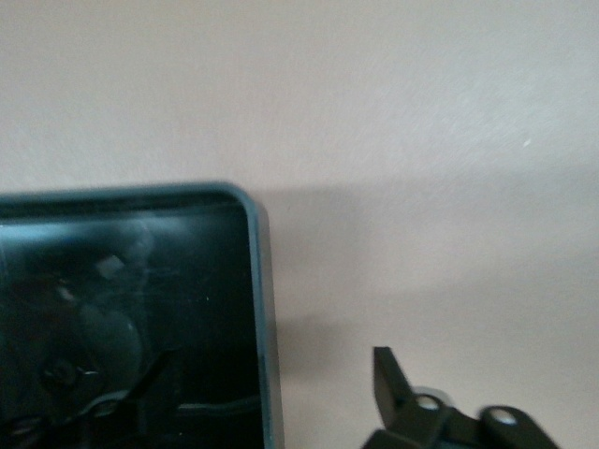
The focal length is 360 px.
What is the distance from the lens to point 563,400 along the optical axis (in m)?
0.249

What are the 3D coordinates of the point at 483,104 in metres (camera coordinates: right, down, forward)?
(0.117, -0.079, 0.232)

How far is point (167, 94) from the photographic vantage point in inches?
9.41

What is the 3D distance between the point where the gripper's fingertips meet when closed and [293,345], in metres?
0.092

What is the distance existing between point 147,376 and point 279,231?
0.134 metres

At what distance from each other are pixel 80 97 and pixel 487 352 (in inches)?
12.74

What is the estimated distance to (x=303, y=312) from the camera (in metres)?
0.250

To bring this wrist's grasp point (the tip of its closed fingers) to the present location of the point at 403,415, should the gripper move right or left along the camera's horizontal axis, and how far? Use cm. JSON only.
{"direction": "right", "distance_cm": 4.0}

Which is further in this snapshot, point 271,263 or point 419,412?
point 271,263

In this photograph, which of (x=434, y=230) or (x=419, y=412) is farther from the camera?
(x=434, y=230)

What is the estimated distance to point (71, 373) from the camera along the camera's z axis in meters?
0.227

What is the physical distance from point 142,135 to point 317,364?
0.648ft

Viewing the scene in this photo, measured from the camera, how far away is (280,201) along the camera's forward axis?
243 millimetres

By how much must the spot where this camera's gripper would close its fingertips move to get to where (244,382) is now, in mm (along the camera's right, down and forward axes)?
(-25, 39, 63)

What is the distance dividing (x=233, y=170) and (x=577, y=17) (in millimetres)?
237

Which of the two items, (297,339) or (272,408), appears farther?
(297,339)

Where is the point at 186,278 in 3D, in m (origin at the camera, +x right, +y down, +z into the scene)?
(-0.071, 0.032, 0.223)

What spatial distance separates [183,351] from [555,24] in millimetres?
310

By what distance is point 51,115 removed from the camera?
239 millimetres

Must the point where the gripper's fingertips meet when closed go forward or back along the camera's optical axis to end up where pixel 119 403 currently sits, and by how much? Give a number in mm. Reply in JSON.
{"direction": "back", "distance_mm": 54}

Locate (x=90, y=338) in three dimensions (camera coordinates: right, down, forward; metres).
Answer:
(-0.133, 0.071, 0.226)

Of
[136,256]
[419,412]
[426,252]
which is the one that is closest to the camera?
[419,412]

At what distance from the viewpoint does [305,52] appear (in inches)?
9.19

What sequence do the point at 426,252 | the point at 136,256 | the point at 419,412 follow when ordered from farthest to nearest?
the point at 426,252
the point at 136,256
the point at 419,412

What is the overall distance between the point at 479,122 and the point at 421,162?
0.147ft

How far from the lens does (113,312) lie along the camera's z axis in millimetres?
225

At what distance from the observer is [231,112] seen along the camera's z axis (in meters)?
0.239
